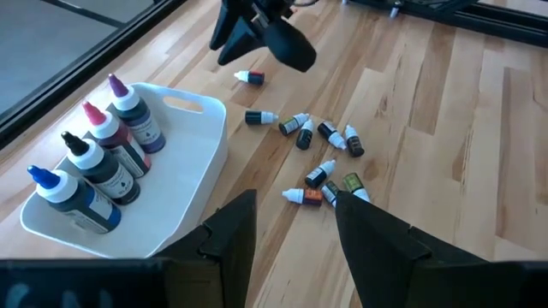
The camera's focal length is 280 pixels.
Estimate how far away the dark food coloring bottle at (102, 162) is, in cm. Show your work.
Real span ~ 3.2 cm
Edge pixels: (87, 178), (111, 154)
Span in pixels = sqrt((111 - 87)**2 + (178 - 154)**2) = 34 px
Distance from the camera = focal length * real span / span in pixels = 280 * 3.2 / 34 = 26.4 cm
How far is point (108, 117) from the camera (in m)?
0.289
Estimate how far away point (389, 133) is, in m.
0.411
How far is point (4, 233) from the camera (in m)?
0.319
